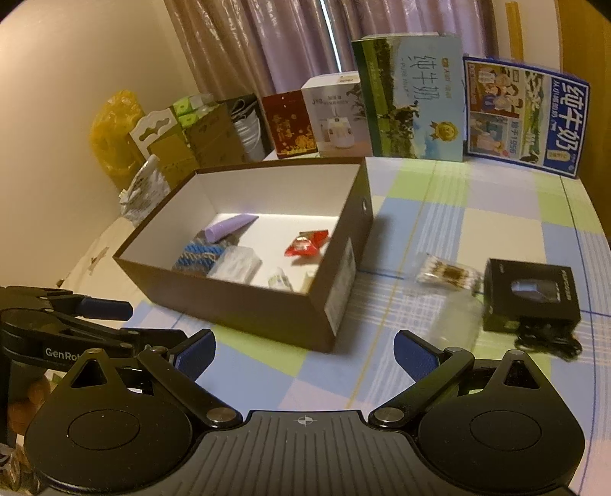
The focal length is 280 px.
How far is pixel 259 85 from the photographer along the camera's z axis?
1.415 meters

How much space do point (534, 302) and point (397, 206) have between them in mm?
284

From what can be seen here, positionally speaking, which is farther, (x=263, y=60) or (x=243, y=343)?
(x=263, y=60)

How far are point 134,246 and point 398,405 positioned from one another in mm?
466

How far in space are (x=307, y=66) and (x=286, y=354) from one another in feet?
5.078

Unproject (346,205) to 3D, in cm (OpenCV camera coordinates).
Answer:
(4.6, -6.4, 30.9)

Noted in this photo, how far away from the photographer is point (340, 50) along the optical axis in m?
1.116

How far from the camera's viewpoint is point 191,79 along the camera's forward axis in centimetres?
156.7

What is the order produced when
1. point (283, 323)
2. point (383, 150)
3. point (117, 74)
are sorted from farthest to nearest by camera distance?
point (117, 74) > point (383, 150) > point (283, 323)

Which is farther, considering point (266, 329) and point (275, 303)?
point (266, 329)

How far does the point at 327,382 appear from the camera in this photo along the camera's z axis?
0.966 ft

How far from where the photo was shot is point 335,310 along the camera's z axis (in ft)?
1.011

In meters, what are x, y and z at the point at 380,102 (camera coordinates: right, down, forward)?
(0.150, -0.321, 0.487)

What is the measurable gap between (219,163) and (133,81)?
0.913m

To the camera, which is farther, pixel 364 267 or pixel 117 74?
pixel 117 74

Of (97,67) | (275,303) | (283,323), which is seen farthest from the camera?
(97,67)

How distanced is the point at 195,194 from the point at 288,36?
1.270 meters

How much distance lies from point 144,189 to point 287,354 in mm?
1075

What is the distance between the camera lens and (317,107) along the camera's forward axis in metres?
0.552

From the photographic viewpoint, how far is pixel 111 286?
100.6 centimetres

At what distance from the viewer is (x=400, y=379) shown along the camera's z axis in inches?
10.82

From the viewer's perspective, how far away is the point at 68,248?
123.8 centimetres

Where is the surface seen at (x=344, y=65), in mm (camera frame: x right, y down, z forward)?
(199, -998, 1178)
